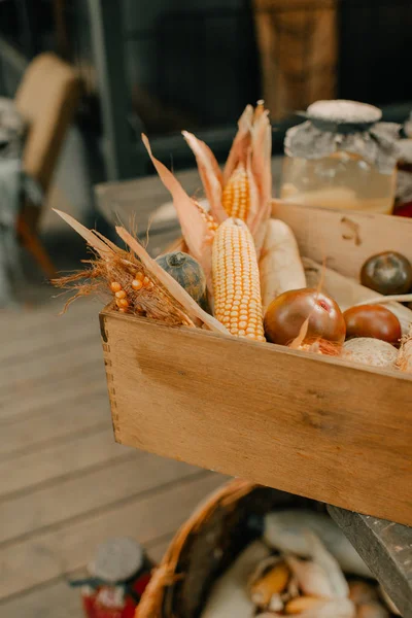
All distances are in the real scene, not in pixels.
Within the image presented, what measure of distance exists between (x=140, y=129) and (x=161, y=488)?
1819 millimetres

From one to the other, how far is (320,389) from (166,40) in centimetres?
337

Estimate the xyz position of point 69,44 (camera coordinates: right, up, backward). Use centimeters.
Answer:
(-75, 144, -316)

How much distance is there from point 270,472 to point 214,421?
9 centimetres

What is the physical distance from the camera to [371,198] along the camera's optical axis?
1016 millimetres

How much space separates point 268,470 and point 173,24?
10.8 ft

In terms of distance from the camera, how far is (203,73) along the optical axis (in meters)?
3.45

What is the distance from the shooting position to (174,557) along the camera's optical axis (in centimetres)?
98

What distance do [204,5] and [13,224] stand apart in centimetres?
183

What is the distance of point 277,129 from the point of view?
1.03 metres

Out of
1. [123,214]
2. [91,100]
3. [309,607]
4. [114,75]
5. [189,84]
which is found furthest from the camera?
[189,84]

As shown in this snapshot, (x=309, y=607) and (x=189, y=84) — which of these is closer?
(x=309, y=607)

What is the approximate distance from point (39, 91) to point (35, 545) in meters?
2.04

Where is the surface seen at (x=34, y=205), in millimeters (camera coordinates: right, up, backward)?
(-756, 457, -2555)

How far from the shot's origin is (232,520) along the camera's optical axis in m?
1.09

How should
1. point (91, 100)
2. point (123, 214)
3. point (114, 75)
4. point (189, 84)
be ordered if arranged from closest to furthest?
1. point (123, 214)
2. point (114, 75)
3. point (91, 100)
4. point (189, 84)

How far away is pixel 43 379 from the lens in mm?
2096

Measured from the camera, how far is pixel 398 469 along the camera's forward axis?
60 cm

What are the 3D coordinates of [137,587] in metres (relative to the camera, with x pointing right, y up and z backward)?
(-0.13, -0.54, -1.12)

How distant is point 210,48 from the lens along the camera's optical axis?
334 cm

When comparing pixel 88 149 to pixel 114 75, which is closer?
pixel 114 75

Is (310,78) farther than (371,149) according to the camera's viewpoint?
Yes

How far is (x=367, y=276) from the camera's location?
0.87 meters
